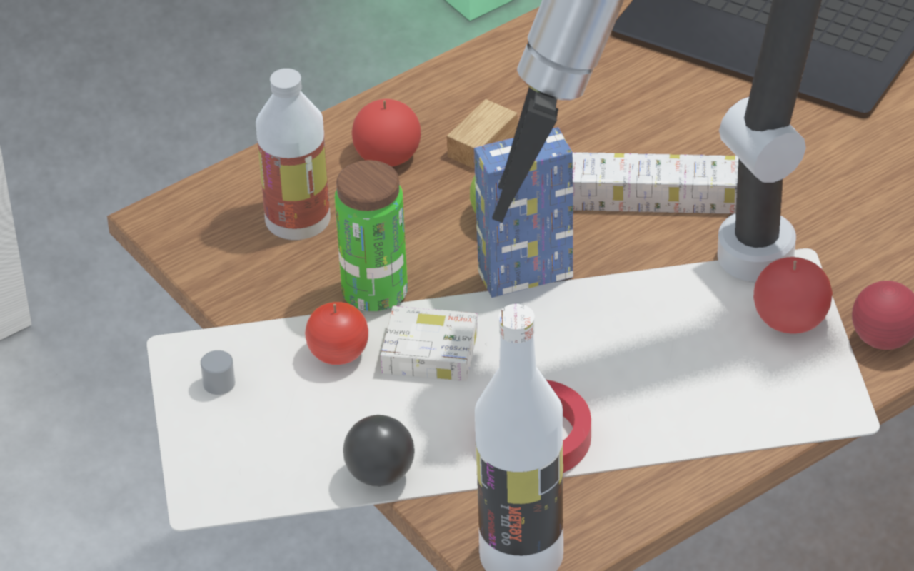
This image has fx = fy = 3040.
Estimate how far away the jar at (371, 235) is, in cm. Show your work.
Physical size ≈ 6.4 cm
Opposite edges: (338, 237), (404, 234)
Apparent size = √((404 − 338)² + (237 − 234)²) = 66 px
Distance from the camera = focal length × physical size / apparent size = 3040 × 6.4 / 66 = 294.8 cm
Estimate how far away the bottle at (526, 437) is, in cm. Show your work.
Physical size ≈ 7.5 cm
Opposite edges: (476, 438), (562, 437)
Apparent size = √((562 − 476)² + (438 − 437)²) = 86 px
Distance from the camera = focal length × physical size / apparent size = 3040 × 7.5 / 86 = 265.1 cm
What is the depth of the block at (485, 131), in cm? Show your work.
Physical size ≈ 8.0 cm
Opposite edges: (455, 160), (509, 109)
Apparent size = √((509 − 455)² + (160 − 109)²) = 74 px
Distance from the camera = focal length × physical size / apparent size = 3040 × 8.0 / 74 = 328.6 cm
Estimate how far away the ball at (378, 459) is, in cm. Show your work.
Physical size ≈ 6.6 cm
Opposite edges: (378, 415), (378, 486)
Apparent size = 486 − 415 = 71 px
Distance from the camera = focal length × physical size / apparent size = 3040 × 6.6 / 71 = 282.6 cm
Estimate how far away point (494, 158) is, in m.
2.903
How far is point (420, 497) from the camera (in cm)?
281.6
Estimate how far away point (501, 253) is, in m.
2.965
